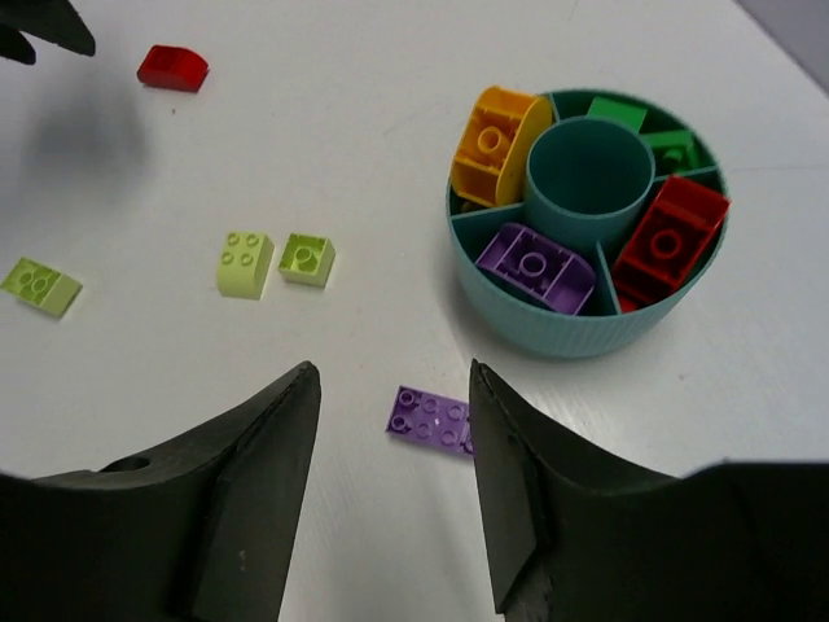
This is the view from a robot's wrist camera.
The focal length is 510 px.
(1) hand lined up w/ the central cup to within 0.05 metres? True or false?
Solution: false
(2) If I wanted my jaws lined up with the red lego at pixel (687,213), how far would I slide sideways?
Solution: right by 0.143 metres
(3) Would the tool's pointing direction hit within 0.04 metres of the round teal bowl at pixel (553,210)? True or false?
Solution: false
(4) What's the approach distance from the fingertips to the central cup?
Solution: 0.164 metres
